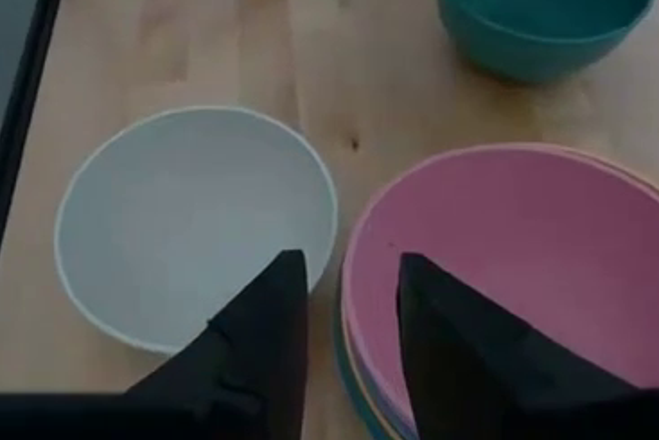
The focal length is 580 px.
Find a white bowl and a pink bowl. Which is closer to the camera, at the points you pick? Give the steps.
White bowl: at (202, 194), depth ≈ 36.7 cm
Pink bowl: at (537, 221), depth ≈ 30.7 cm
Comparison: 30.7 < 36.7
Closer to the camera: pink bowl
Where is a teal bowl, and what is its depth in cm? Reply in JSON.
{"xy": [541, 8], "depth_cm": 46.1}
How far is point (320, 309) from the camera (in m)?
0.353
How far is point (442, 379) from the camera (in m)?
0.076
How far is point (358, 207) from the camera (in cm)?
39.0
